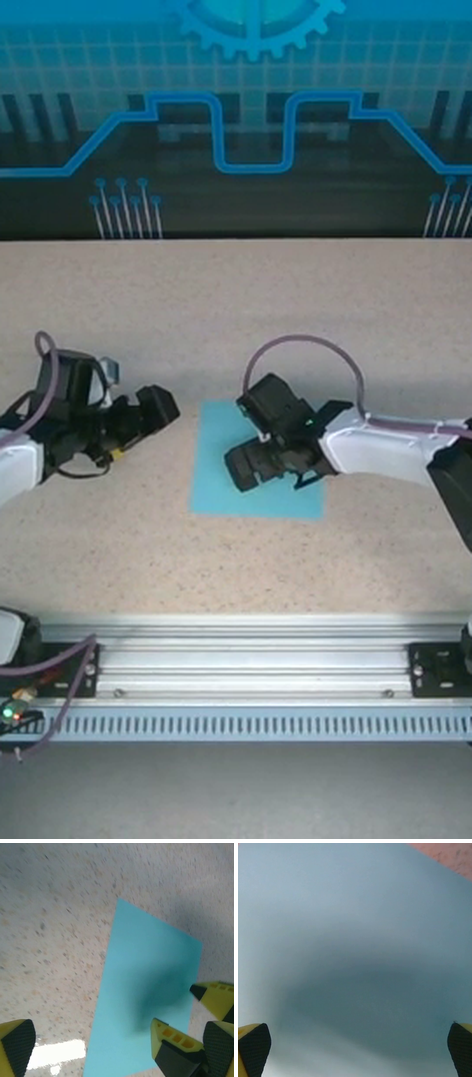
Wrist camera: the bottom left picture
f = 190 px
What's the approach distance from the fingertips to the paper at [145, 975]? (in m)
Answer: 0.133 meters.
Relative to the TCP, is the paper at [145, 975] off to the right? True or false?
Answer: True.
